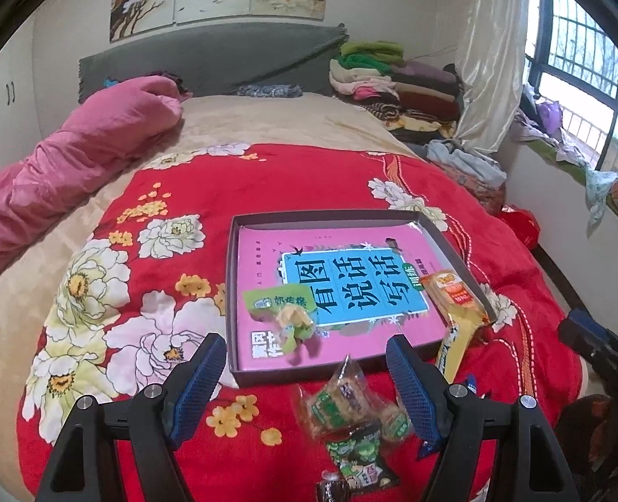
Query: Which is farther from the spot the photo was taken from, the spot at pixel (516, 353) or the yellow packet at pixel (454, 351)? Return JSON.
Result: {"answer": "spot at pixel (516, 353)"}
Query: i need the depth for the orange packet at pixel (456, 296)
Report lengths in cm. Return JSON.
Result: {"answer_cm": 26.9}
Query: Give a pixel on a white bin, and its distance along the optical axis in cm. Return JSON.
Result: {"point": null, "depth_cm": null}
